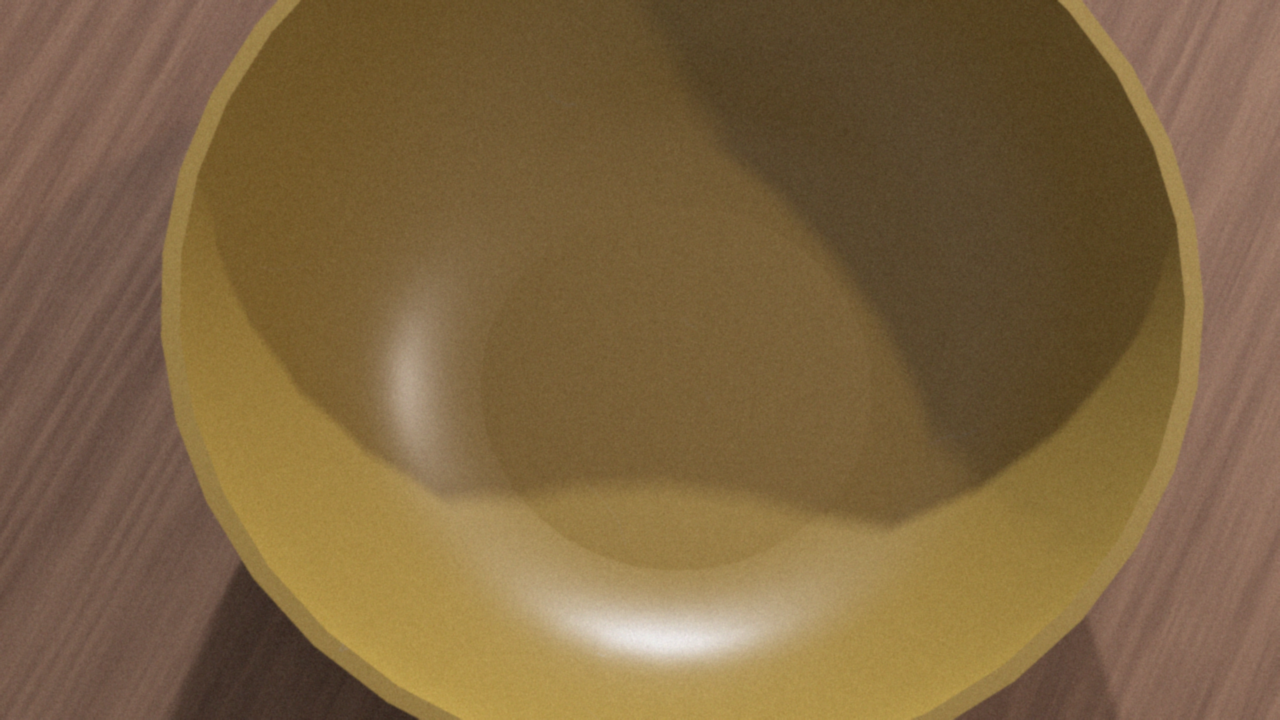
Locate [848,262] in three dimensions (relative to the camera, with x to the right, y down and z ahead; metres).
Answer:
(0.037, -0.017, 0.575)

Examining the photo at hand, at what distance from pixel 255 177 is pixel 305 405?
39 millimetres

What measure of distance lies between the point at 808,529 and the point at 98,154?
146 mm

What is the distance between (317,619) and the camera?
1.647ft

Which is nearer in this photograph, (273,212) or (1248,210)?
(273,212)

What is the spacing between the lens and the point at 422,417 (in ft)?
1.847

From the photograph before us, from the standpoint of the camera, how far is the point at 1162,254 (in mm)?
532

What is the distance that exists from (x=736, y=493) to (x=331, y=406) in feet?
0.233

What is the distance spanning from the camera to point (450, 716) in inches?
19.53

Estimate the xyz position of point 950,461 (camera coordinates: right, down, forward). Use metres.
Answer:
(0.053, 0.017, 0.558)

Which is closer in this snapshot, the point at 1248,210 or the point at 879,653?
the point at 879,653

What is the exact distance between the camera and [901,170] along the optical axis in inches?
22.60

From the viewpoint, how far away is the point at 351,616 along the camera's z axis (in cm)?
52.0

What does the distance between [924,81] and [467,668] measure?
132 millimetres

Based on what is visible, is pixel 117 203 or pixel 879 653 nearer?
pixel 879 653

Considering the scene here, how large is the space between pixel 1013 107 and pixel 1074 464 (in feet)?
0.213

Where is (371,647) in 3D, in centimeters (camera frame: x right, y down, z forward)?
(-4.2, 4.5, 51.4)

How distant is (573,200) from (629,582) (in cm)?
7.2

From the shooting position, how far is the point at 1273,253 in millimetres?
582

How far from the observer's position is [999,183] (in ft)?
1.850

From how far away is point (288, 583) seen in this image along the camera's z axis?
1.662 feet
